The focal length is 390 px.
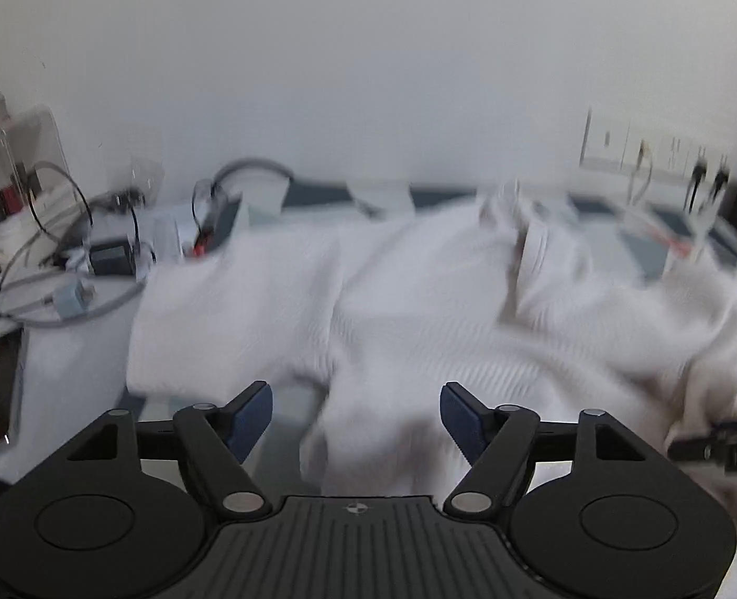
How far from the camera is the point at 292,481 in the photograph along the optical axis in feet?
0.795

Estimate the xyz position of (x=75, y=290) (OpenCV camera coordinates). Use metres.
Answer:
(-0.300, -0.009, 0.318)

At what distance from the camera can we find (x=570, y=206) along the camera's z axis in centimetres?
55.9

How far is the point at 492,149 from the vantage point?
1.798 ft

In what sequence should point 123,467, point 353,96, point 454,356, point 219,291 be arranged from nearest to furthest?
point 123,467 → point 454,356 → point 219,291 → point 353,96

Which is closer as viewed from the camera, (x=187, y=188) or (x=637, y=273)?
(x=637, y=273)

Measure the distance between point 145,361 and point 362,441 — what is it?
200 mm

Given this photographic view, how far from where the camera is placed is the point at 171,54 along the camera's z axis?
0.430 metres

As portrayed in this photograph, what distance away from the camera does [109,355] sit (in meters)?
0.299

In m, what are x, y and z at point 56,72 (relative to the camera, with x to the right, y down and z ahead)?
(-0.508, -0.373, 0.400)

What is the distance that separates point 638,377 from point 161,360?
434 mm

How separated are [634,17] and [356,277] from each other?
59.6cm

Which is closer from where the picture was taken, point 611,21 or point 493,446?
point 493,446

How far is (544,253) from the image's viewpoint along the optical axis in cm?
44.2

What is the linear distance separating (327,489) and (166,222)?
0.431 metres

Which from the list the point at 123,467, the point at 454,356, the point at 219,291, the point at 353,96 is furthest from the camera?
the point at 353,96

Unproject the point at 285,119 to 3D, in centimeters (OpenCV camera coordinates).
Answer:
(-12.0, -26.2, 51.7)

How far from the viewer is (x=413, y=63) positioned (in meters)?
0.467

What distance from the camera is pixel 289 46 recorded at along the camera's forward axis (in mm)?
445

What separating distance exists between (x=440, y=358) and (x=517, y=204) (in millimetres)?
330

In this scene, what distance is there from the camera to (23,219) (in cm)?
42.1

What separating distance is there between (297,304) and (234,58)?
0.368 metres

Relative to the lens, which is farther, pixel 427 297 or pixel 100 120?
pixel 100 120
